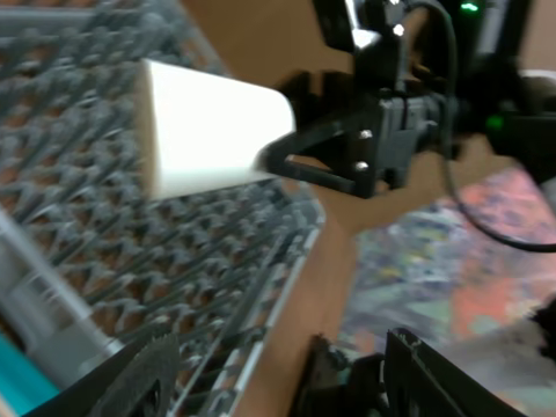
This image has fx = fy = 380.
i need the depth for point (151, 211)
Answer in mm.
519 millimetres

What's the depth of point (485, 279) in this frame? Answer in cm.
96.6 centimetres

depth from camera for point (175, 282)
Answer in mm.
497 millimetres

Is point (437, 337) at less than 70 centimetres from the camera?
no

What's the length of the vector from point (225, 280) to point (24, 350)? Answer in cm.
27.3 centimetres

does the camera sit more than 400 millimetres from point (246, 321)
yes

